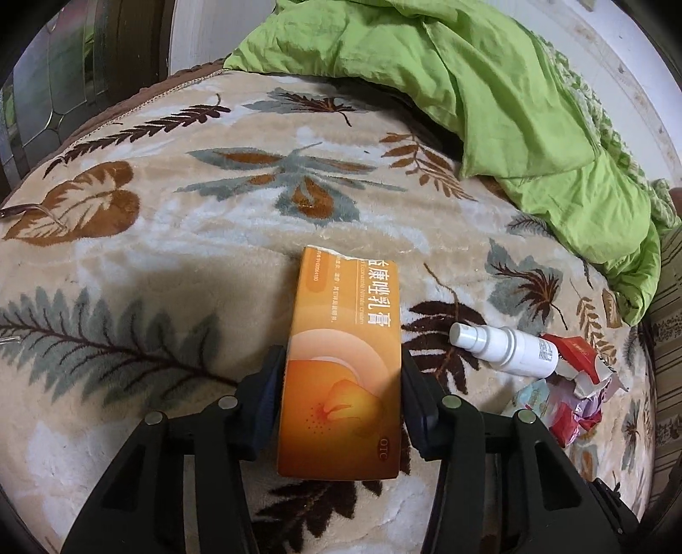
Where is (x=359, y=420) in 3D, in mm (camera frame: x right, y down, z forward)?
(7, 50, 87)

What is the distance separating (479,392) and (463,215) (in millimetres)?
176

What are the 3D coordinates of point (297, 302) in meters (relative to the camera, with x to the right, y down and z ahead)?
(-0.018, 0.008, 0.109)

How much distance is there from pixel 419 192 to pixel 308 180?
0.11 metres

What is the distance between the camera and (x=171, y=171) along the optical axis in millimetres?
163

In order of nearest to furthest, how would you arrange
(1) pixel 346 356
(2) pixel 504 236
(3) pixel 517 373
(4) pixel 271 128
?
(1) pixel 346 356 → (3) pixel 517 373 → (4) pixel 271 128 → (2) pixel 504 236

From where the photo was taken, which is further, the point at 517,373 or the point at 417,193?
the point at 417,193

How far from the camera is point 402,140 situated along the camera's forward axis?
287mm

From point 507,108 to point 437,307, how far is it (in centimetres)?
30.5

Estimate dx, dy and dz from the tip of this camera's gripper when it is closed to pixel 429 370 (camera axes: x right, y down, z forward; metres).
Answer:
(0.050, 0.014, 0.005)

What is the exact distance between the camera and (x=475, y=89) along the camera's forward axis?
23.0 cm

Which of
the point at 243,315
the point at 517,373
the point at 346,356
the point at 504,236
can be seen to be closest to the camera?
the point at 346,356

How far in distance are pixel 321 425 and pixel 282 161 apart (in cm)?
19.8

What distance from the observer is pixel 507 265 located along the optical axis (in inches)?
8.67

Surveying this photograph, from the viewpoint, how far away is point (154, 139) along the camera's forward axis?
7.19 inches

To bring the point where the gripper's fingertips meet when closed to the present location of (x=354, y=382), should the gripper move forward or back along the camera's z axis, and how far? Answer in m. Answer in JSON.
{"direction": "back", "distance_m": 0.036}

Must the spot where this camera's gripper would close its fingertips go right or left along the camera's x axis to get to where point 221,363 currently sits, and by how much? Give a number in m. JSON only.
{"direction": "left", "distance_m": 0.053}

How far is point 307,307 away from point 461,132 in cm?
30.6

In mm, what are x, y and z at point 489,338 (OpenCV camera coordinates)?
(89, 33, 137)

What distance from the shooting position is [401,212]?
0.20 meters

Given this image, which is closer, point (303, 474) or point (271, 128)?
point (303, 474)

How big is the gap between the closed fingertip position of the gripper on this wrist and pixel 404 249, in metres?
0.09

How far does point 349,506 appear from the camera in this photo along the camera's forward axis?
0.09 m

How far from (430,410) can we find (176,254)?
14.5 centimetres

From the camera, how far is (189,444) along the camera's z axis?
0.201 ft

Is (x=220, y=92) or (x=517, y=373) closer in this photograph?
(x=517, y=373)

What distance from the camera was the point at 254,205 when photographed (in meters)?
0.16
